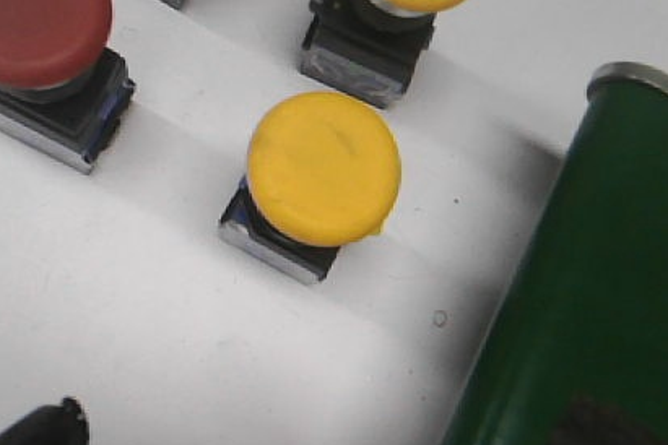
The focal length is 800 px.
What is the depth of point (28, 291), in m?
0.247
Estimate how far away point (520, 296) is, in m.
0.212
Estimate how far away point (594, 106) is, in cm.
23.0
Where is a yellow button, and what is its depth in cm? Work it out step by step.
Position in the image: (320, 151)
Endpoints: (247, 169), (400, 169)
Size in pixels = 400 − 247 = 153 px
Real size ≈ 3.8 cm
Depth = focal length × real size / size in pixels = 800 × 3.8 / 153 = 19.9 cm
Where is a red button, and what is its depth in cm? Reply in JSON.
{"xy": [25, 13], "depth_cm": 18.5}
